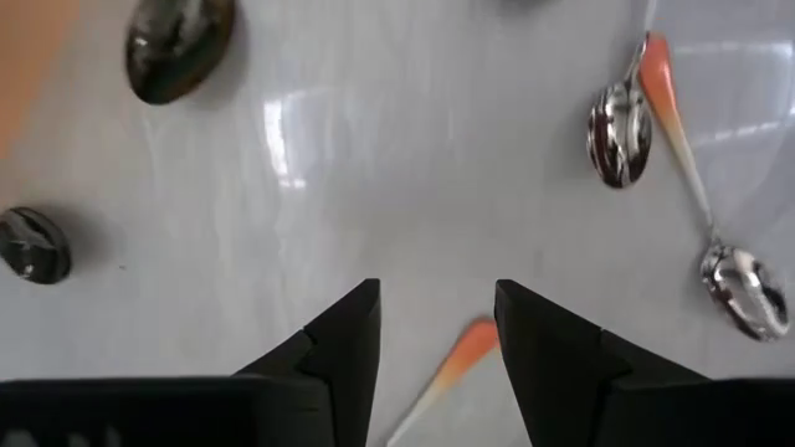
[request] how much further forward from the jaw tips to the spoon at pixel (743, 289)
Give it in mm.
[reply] 96 millimeters.
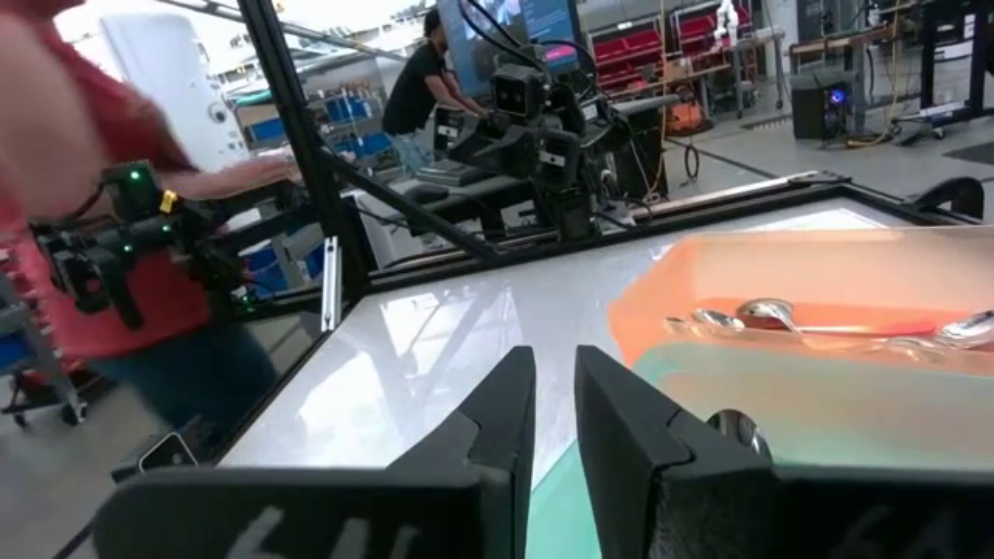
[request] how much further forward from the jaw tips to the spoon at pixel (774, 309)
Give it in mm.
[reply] 299 millimeters.
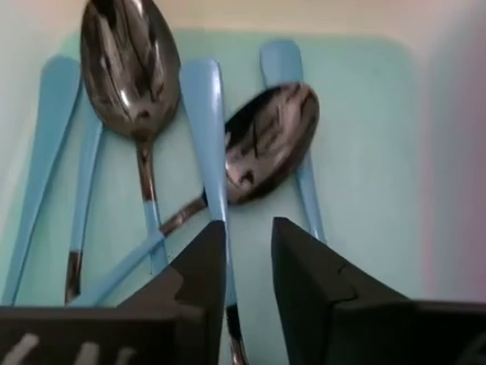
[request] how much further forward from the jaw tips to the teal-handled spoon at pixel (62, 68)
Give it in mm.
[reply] 78 millimeters.
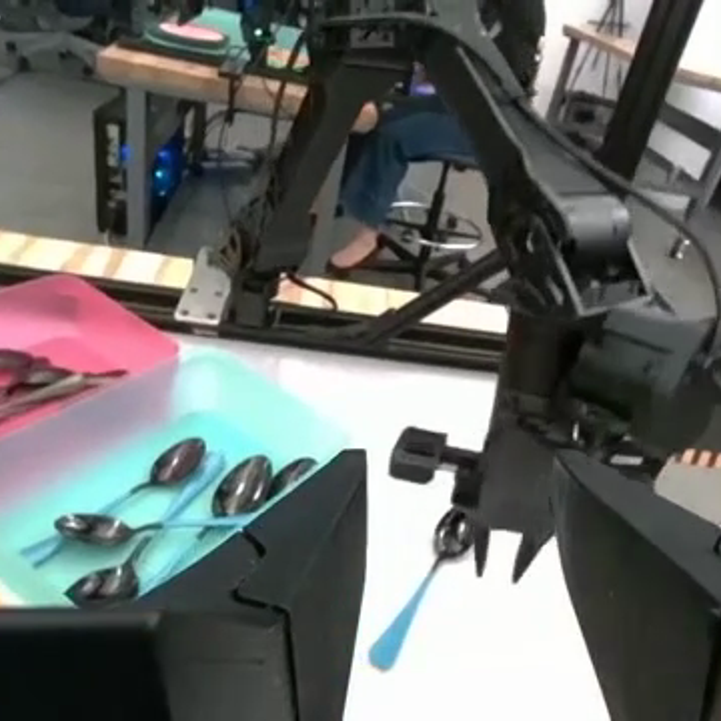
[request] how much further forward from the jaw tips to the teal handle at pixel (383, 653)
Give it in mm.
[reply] 267 millimeters.
